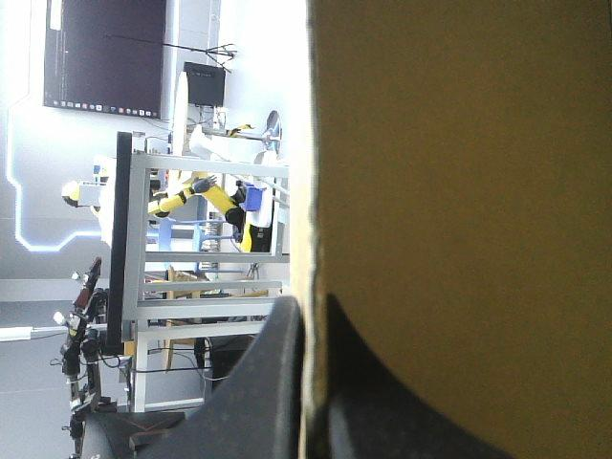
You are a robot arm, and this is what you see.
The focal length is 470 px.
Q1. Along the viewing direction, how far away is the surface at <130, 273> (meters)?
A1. 1.771 m

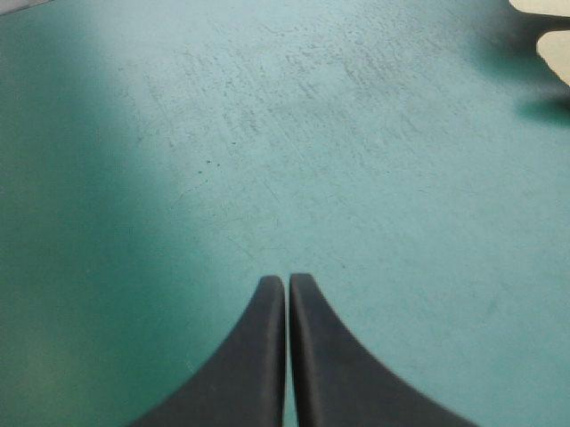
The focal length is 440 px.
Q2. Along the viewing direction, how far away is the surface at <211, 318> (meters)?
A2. 0.290 m

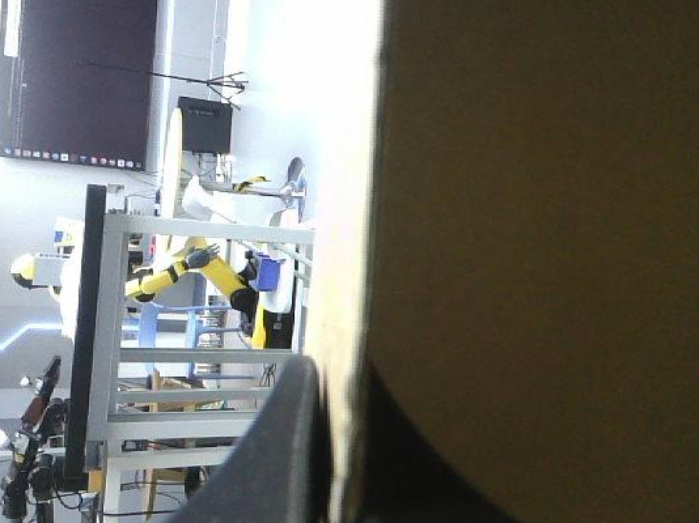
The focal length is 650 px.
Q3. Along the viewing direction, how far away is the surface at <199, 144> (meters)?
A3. 5.906 m

